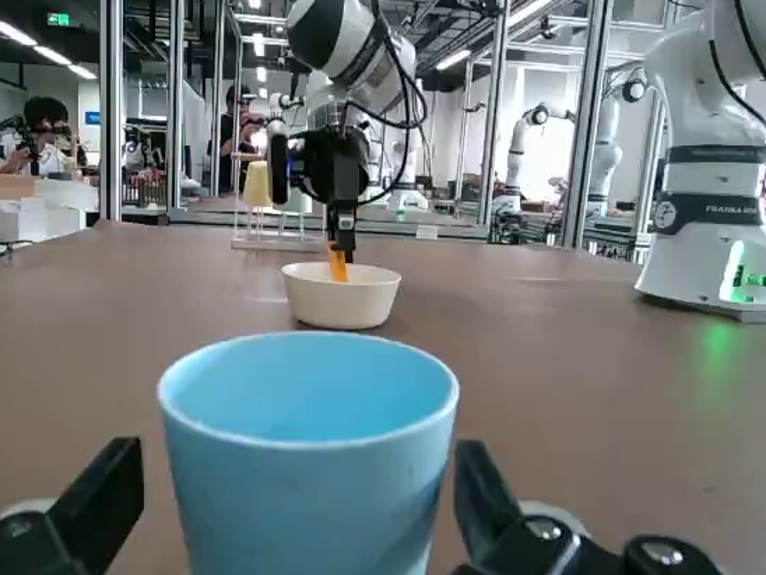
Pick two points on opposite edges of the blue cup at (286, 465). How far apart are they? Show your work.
True size ≈ 6.2 cm
Edge pixels: (171, 465), (445, 465)
Size in the image = 445 − 171 = 274 px
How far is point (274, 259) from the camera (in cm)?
89.2
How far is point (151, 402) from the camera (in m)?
0.32
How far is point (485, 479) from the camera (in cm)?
11.6
